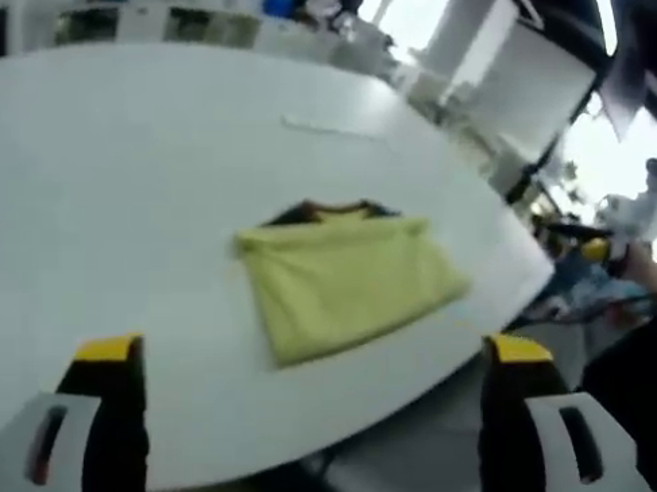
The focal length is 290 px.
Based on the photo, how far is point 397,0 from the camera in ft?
13.337

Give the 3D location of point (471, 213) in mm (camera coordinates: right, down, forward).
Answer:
(384, -79, 698)

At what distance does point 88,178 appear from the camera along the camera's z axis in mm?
304

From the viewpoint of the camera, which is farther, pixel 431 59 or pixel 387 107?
pixel 431 59

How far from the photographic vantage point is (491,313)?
475mm

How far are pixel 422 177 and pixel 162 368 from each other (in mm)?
697

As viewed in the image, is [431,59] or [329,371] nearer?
[329,371]

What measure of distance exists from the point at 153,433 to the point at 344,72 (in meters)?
1.382

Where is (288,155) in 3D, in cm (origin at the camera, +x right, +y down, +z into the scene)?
(-7.7, -17.3, 52.7)

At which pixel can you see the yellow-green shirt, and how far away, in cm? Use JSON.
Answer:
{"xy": [347, 279], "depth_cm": 39.5}

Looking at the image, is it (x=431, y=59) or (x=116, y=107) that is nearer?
(x=116, y=107)

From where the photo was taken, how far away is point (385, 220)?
1.630ft

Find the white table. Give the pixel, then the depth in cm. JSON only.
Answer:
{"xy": [70, 202], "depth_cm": 27.0}

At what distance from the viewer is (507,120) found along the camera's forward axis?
3.715 m

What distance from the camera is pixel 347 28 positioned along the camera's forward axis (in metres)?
2.217

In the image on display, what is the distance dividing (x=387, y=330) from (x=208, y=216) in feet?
0.940

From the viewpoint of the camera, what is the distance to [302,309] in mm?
338

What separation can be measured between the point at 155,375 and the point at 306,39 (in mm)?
2662

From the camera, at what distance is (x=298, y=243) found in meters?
0.391
